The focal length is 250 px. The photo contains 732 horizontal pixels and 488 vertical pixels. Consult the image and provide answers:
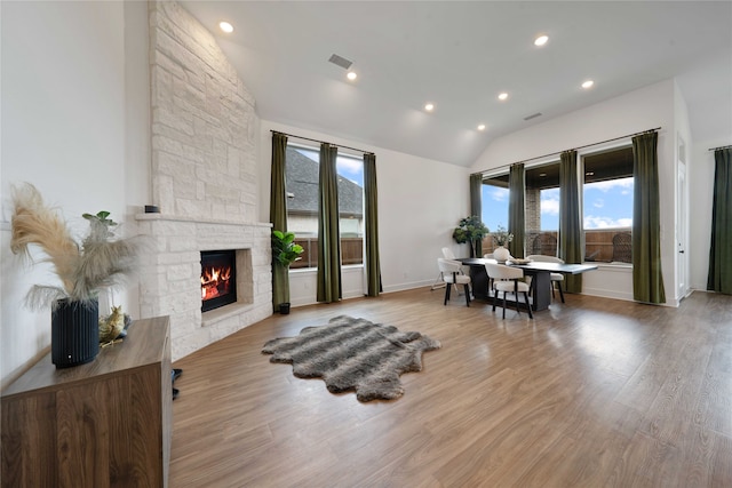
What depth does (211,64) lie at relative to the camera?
3033 mm

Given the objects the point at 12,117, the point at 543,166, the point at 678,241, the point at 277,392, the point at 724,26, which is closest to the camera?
the point at 12,117

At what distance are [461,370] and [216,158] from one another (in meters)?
3.62

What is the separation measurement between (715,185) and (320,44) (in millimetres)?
7724

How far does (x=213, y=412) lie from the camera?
1736 millimetres

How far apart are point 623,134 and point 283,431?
6693 millimetres

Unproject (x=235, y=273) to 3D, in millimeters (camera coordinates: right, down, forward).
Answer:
(-1958, 445, 3701)

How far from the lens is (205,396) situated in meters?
1.92

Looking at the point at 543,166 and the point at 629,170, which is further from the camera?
the point at 543,166

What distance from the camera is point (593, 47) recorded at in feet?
10.8

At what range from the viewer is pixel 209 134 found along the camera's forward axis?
3.01 metres

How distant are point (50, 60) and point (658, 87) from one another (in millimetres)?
7259

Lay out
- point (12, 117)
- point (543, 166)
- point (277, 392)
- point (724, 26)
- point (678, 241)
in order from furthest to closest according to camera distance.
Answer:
point (543, 166) → point (678, 241) → point (724, 26) → point (277, 392) → point (12, 117)

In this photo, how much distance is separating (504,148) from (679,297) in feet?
14.3

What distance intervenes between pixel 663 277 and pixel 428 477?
553 centimetres

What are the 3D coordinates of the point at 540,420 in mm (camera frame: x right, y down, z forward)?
(1133, 1144, 1608)

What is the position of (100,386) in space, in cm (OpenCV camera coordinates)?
(-101, 54, 94)

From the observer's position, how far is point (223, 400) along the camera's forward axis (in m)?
1.86

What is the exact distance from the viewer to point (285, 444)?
146 cm

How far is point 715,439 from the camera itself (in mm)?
1432

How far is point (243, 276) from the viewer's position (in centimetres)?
367

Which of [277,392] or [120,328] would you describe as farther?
[277,392]

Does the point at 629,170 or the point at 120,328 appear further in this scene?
the point at 629,170
